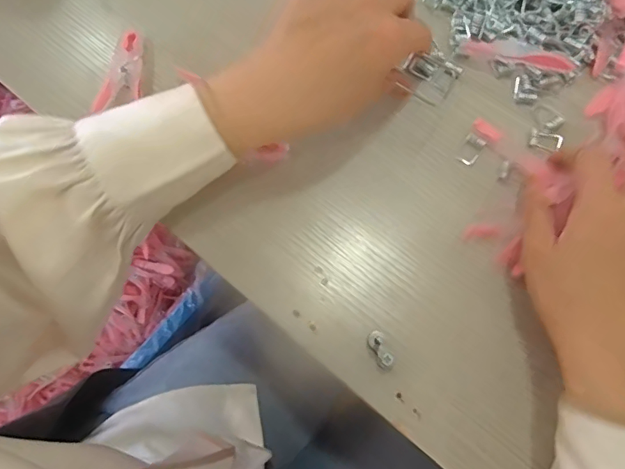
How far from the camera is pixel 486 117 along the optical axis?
1.169 feet

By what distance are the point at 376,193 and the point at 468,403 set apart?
0.153 metres

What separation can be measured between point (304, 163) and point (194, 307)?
379 mm

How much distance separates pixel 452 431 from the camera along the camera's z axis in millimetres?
305

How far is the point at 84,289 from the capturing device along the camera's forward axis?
290 mm

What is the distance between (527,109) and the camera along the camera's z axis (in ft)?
1.184

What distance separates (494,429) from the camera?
0.304 metres

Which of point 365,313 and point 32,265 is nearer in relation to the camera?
point 32,265

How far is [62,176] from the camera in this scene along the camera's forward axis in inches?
10.48

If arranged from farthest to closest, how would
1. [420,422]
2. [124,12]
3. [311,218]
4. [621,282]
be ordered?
[124,12], [311,218], [420,422], [621,282]

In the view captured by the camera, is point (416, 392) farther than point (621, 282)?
Yes

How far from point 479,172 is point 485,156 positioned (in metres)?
0.013

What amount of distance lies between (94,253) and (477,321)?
244 millimetres

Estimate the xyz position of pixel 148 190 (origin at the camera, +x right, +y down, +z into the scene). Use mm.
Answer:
(-95, -26, 278)

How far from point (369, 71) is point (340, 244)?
0.115 metres

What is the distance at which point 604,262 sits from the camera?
0.270 metres

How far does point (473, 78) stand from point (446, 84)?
0.071 feet

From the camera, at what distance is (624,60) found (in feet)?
1.158

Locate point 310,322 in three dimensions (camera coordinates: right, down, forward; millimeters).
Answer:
(-1, 58, 318)

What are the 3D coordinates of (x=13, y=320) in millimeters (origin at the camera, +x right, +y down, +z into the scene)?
(-177, 51, 285)

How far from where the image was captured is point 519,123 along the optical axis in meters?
0.357

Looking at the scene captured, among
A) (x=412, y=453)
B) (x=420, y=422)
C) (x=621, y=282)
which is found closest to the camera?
(x=621, y=282)

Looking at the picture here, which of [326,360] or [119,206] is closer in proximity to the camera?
[119,206]
